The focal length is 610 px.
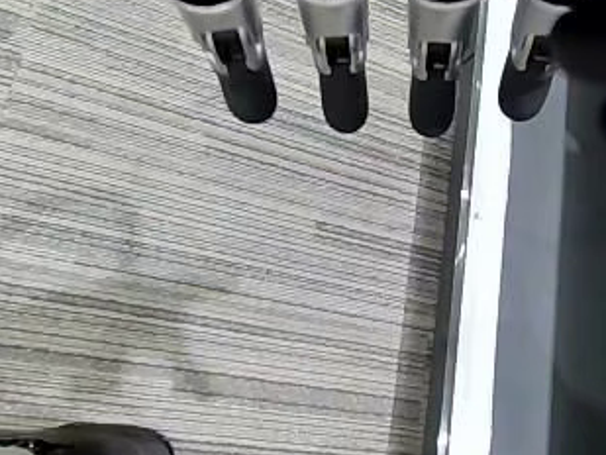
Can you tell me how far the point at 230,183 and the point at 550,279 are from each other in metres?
0.346

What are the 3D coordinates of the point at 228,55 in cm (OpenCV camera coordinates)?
(-1.6, -4.0, 15.4)

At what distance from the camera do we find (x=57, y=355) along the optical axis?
1.982 feet

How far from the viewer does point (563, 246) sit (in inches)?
23.08

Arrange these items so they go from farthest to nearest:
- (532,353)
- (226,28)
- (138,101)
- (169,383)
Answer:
(138,101) → (169,383) → (532,353) → (226,28)

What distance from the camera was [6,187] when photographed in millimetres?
629

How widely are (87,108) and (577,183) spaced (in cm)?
49.6

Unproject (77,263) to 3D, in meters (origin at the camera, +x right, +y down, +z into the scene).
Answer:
(-0.201, 0.035, 0.625)

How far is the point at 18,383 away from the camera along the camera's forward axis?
1.945ft

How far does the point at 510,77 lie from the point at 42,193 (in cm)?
56.7

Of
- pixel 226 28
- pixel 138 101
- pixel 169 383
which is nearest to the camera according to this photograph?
pixel 226 28

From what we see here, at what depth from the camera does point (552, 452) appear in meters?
0.534

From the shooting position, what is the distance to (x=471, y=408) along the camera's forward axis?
52.0 cm

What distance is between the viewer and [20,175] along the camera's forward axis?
2.079ft

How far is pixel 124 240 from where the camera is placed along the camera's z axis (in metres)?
0.641

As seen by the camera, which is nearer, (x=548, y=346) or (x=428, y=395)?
(x=548, y=346)

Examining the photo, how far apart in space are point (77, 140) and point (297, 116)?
21.7cm

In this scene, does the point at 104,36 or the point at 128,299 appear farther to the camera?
the point at 104,36

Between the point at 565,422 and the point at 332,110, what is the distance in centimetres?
47.3

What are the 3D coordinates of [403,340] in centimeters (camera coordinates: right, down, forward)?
(11.3, 12.9, 68.5)

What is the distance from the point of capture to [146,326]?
626 millimetres

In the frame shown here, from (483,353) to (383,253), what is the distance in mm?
201

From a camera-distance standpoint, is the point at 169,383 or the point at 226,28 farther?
the point at 169,383
